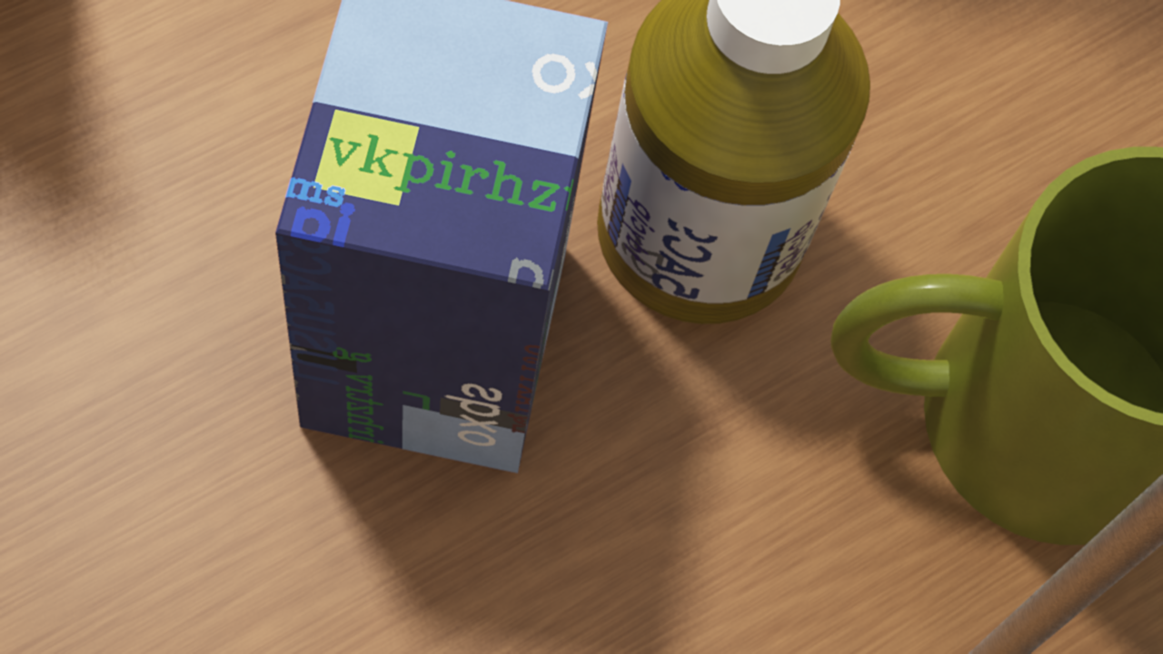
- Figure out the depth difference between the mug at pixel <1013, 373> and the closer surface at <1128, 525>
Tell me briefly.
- 105 mm.
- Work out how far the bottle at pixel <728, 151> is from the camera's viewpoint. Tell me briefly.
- Somewhere near 479 mm.
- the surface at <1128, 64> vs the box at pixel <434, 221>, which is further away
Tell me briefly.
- It's the surface at <1128, 64>.
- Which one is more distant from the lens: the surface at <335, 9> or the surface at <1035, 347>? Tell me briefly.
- The more distant is the surface at <335, 9>.
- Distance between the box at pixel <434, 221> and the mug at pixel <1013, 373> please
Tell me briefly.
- Estimated: 155 mm.
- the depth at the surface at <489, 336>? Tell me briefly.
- Approximately 457 mm.
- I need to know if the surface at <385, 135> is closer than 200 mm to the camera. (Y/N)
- N
